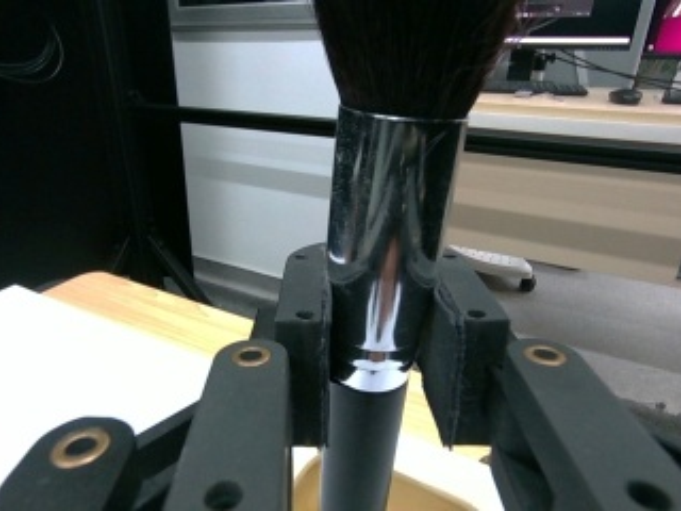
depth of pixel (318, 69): 52.9 in
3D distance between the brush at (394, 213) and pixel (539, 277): 79.0 in
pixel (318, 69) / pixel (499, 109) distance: 20.8 in
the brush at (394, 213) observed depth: 3.0 in
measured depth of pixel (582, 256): 48.9 in
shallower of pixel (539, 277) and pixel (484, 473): pixel (484, 473)
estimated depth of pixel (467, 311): 3.0 in
